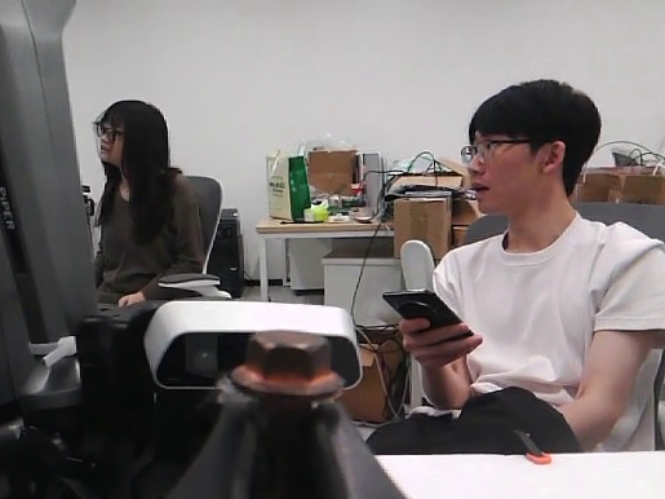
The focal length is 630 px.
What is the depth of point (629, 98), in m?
3.496
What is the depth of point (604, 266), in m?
1.000
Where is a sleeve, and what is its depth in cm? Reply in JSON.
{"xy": [635, 303], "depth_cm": 96.4}
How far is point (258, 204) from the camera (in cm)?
376.3
